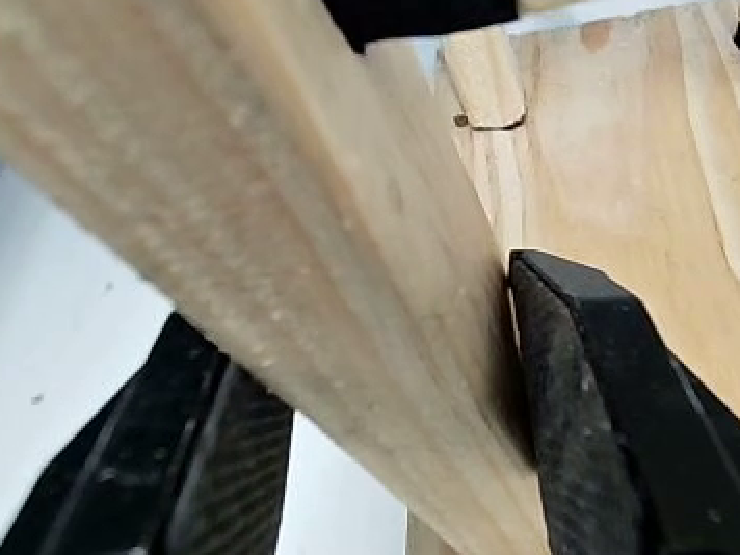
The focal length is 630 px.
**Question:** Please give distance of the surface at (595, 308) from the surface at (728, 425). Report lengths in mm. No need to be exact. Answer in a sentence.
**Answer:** From the surface at (595, 308) to the surface at (728, 425) it is 18 millimetres.

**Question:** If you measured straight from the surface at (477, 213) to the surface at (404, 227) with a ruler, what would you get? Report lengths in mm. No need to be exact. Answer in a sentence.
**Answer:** The Euclidean distance from the surface at (477, 213) to the surface at (404, 227) measures 34 millimetres.

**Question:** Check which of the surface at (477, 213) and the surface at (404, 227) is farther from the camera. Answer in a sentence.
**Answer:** Checking the surface at (477, 213) against the surface at (404, 227), the farther from the camera turns out to be the surface at (477, 213).

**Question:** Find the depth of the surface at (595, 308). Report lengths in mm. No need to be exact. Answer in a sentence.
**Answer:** The surface at (595, 308) appears at a camera distance of 71 millimetres.

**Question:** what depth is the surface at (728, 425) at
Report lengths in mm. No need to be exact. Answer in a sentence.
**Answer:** The distance from the camera to the surface at (728, 425) is 60 millimetres.

